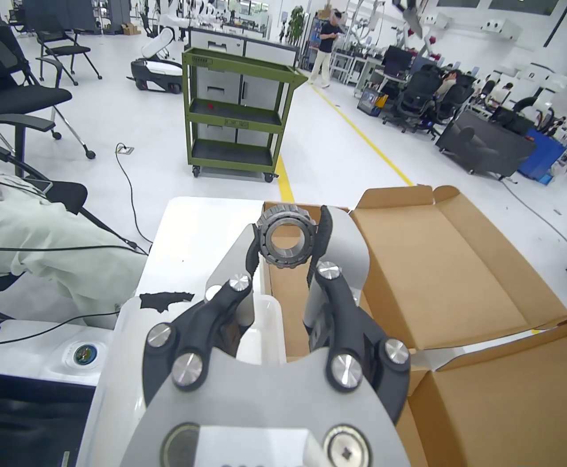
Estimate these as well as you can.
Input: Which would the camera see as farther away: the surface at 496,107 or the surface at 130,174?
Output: surface at 496,107
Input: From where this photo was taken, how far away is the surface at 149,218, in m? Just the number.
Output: 1.28
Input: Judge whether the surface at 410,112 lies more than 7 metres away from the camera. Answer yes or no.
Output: No
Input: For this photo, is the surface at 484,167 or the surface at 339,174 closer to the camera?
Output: surface at 339,174
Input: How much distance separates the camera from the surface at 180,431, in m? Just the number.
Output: 0.05
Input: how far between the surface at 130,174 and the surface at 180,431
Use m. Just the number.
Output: 1.86
